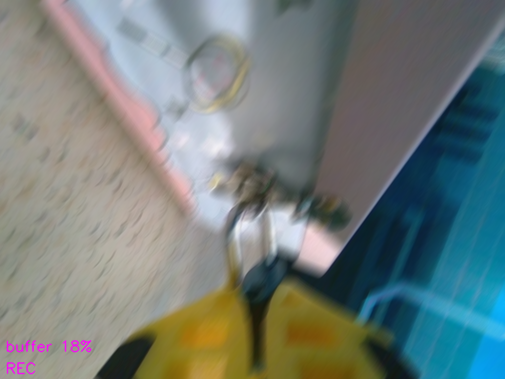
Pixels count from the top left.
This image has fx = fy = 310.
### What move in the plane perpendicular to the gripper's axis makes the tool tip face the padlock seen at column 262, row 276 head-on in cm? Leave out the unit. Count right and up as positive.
+0.2, +0.7

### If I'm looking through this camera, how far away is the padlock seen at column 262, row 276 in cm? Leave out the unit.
9.3

